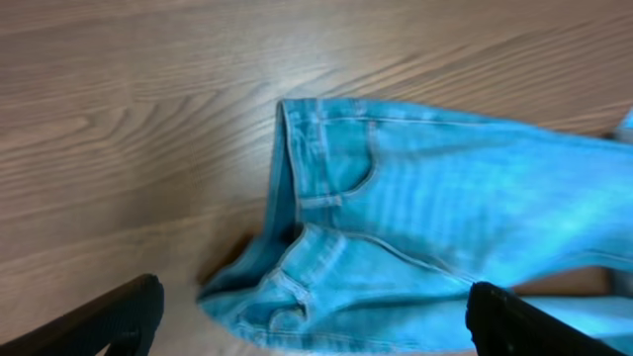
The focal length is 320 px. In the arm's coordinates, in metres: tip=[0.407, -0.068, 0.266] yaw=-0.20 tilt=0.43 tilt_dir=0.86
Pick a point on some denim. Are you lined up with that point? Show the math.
Denim: at (431, 199)
Where the gripper would land: (262, 188)
Gap right in the picture ≈ 0.204 m
Gap up in the picture ≈ -0.015 m
Picture right, in the arm's axes = (cos(yaw), sin(yaw)) = (cos(-0.20), sin(-0.20)) = (0.980, -0.199)
Picture up, in the arm's axes = (-sin(yaw), cos(yaw)) = (0.199, 0.980)
Move = gap right * picture right + gap up * picture up = 0.204 * (0.980, -0.199) + (-0.015) * (0.199, 0.980) = (0.197, -0.055) m
New position = tip + move = (0.407, -0.068) + (0.197, -0.055) = (0.604, -0.123) m
Distance to move = sqrt(0.197^2 + (-0.055)^2) = 0.205 m
Lined up (within 0.02 m)? 0.205 >= 0.02, so no
